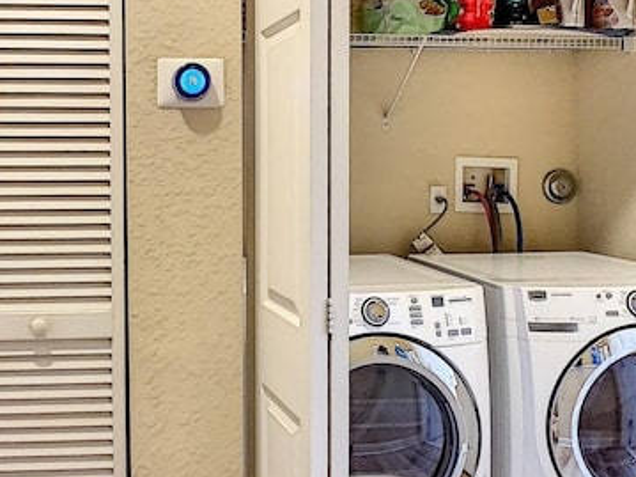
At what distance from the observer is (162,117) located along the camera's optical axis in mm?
2131

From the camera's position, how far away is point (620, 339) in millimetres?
2486

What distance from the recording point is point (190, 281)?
217 cm

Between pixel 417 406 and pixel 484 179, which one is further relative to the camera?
pixel 484 179

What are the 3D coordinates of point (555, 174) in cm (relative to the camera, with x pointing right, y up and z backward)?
(77, 21, -329)

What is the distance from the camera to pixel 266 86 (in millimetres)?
2086

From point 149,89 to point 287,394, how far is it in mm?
710

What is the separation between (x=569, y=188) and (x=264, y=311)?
1.54 metres

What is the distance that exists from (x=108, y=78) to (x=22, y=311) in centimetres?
53

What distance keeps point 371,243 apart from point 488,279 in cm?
65

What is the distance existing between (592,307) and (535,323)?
0.49 feet

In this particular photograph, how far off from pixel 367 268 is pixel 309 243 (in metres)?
1.06

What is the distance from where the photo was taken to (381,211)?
316 centimetres

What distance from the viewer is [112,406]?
2.18 meters

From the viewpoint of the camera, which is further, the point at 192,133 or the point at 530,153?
the point at 530,153

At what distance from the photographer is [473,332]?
7.97ft

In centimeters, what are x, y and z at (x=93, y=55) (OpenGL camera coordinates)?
(-48, 39, -214)

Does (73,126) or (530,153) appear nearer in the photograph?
(73,126)

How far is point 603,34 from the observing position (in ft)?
9.72

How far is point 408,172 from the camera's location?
3165 millimetres

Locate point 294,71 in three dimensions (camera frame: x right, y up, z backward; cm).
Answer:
(-4, 30, -181)
